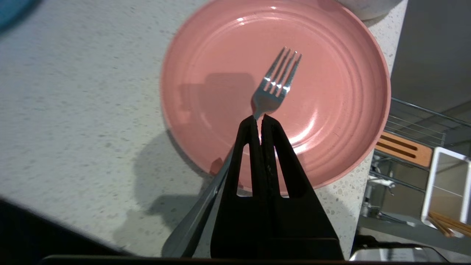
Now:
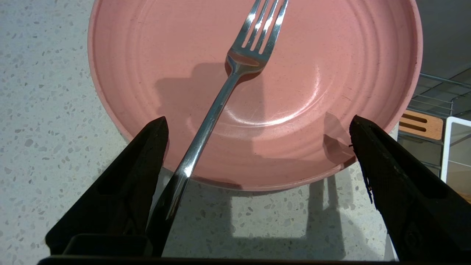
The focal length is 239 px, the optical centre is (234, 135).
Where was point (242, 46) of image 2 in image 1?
[264, 90]
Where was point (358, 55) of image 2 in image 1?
[348, 104]
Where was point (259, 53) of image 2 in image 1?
[276, 96]
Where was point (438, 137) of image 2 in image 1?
[426, 164]
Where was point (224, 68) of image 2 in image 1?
[250, 104]
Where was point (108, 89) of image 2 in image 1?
[169, 114]
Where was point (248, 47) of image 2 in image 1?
[268, 91]
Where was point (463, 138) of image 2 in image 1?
[449, 167]
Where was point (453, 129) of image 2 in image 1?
[441, 159]
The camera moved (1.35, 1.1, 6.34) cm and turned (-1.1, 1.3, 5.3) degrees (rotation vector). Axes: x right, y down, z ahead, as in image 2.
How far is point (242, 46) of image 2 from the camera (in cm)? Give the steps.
Match in image 1: (264, 90)
Lens distortion: small
Without the rotation = (264, 90) rotated by (1.1, -1.3, -5.3) degrees = (254, 83)
Parallax in y = 83 - 46 = 37 px
Pixels from centre = 83 - 135 = -52 px
Depth = (focal length * move down - pixels from centre * move ahead) / parallax = (239 * 1.1 - (-52) * 6.34) / 37 = (262.9 - (-329.68)) / 37 = 592.58 / 37 = 16.0 cm
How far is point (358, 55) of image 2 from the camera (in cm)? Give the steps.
Match in image 1: (348, 104)
Lens distortion: small
Without the rotation = (348, 104) rotated by (1.1, -1.3, -5.3) degrees = (338, 90)
Parallax in y = 90 - 55 = 35 px
Pixels from centre = 90 - 135 = -45 px
Depth = (focal length * move down - pixels from centre * move ahead) / parallax = (239 * 1.1 - (-45) * 6.34) / 35 = (262.9 - (-285.3)) / 35 = 548.2 / 35 = 15.7 cm
